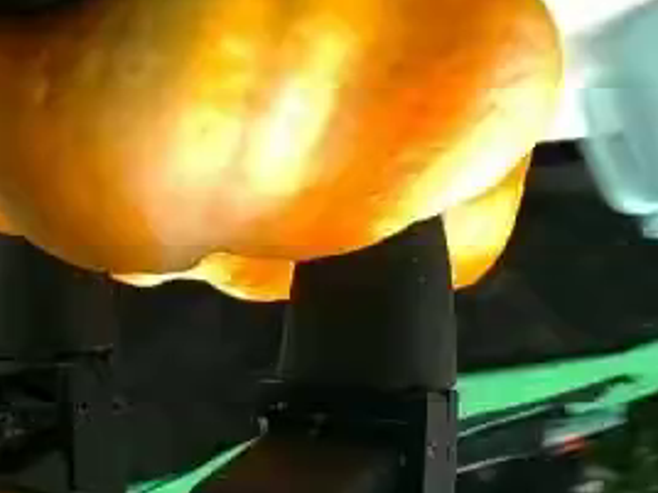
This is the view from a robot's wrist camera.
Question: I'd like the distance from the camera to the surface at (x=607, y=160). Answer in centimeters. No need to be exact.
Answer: The surface at (x=607, y=160) sits about 45 cm away.

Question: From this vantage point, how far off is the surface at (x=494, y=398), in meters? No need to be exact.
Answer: 0.96 m.

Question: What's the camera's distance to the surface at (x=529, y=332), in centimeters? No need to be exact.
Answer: About 88 cm.

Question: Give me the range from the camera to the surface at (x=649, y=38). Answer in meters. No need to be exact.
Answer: It's roughly 0.44 m from the lens.

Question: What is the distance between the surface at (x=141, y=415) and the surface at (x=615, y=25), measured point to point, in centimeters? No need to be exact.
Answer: 52 cm or so.

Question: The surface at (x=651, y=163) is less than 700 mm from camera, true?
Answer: Yep

